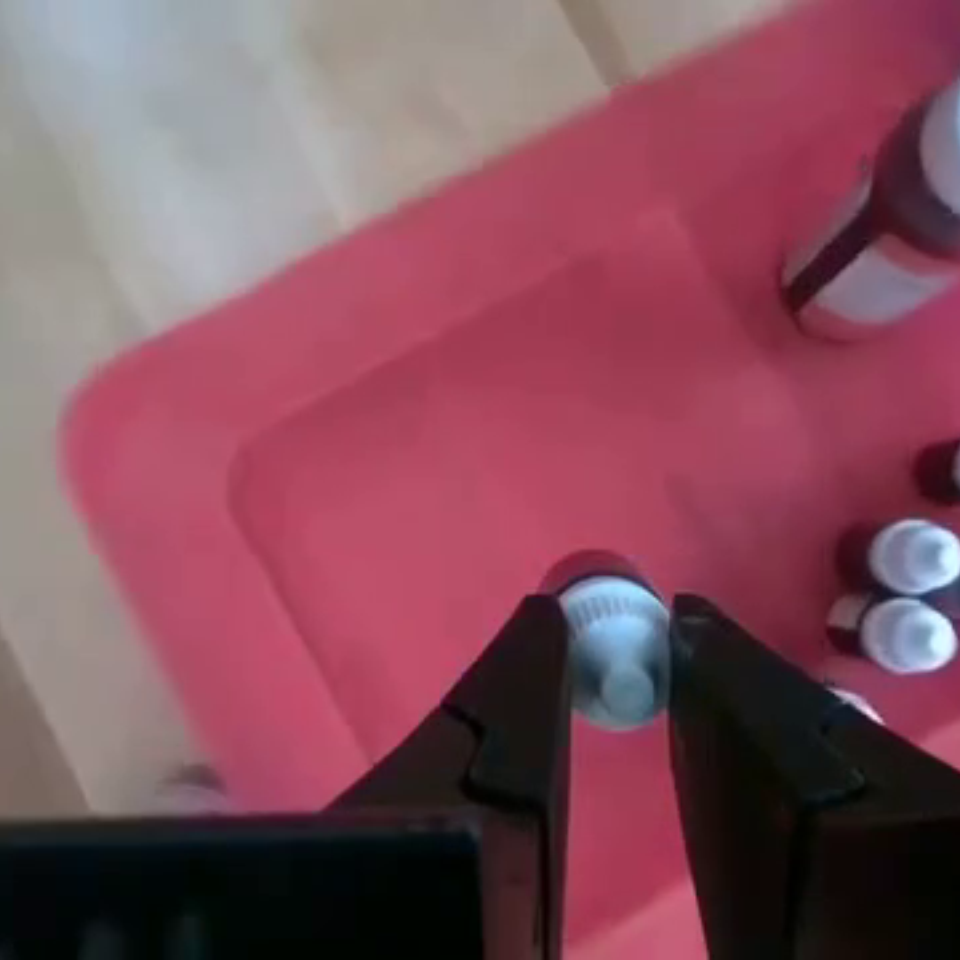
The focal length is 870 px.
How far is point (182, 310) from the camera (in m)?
0.243
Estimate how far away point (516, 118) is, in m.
0.250
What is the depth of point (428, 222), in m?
0.246
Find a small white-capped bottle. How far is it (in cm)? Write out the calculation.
Location: (612, 657)
Edges: (609, 574), (630, 728)
Size in the image = √((630 − 609)² + (728 − 574)²) = 155 px
Real size ≈ 2.0 cm
Depth = focal length × real size ÷ size in the image = 870 × 2.0 ÷ 155 = 11.2 cm
